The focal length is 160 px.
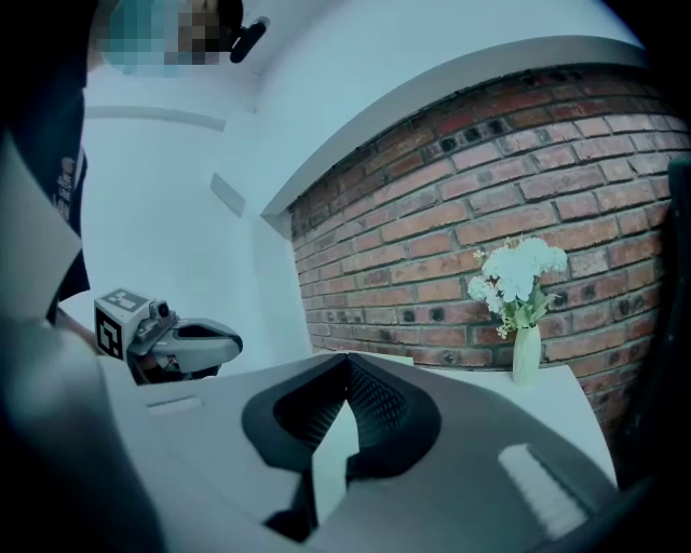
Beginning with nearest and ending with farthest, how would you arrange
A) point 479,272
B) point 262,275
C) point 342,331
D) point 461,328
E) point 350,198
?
point 479,272 → point 461,328 → point 350,198 → point 342,331 → point 262,275

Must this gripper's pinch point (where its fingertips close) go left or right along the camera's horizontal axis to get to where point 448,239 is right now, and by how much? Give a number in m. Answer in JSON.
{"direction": "right", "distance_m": 0.245}

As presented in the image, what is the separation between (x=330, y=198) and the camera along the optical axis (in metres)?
0.584

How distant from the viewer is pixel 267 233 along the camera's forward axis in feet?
2.339

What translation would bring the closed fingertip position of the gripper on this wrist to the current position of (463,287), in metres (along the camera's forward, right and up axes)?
(0.219, 0.274, 0.023)

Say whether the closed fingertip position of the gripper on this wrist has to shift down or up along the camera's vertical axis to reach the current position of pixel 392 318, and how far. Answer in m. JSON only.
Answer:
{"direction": "down", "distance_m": 0.074}

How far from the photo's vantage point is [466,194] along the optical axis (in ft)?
0.986

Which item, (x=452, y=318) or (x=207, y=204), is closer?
(x=452, y=318)

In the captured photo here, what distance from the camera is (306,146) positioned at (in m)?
0.417

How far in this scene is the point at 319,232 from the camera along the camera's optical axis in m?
0.644

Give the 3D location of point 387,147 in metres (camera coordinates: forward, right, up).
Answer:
(0.411, 0.120, 0.385)

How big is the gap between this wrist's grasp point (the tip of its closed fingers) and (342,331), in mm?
514

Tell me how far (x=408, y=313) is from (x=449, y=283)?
0.136 metres

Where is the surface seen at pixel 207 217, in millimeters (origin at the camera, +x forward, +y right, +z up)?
(613, -667, 273)

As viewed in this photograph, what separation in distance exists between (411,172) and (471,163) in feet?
0.500

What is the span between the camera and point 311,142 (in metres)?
0.400

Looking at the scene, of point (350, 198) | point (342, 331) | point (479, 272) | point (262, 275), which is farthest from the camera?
point (262, 275)

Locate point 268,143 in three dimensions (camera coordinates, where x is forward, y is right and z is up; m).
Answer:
(0.583, -0.363, 0.605)

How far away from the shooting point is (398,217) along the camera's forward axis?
42.0 cm

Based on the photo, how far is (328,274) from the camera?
62.3cm

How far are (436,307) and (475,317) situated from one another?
95mm

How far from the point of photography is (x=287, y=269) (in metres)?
0.753

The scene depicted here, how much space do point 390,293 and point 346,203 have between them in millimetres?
337

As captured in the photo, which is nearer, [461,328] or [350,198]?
[461,328]

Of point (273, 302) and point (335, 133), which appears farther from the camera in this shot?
point (273, 302)

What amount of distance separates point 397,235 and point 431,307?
20.8cm

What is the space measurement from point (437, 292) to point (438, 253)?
3.73 inches
